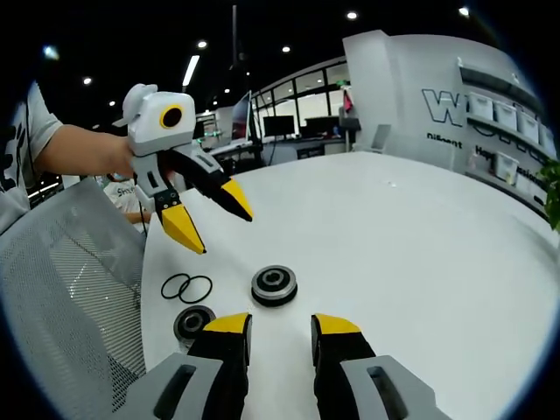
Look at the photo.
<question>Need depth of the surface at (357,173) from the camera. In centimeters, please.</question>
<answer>Approximately 56.2 cm.</answer>
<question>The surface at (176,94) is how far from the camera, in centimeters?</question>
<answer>Approximately 13.9 cm.</answer>
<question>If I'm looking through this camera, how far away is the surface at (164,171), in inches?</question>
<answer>Approximately 7.8 in.</answer>
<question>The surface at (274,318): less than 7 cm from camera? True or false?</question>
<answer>False.</answer>
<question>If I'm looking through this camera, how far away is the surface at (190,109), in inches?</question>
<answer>Approximately 6.2 in.</answer>
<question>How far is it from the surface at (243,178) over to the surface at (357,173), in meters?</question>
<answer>Approximately 0.388 m.</answer>
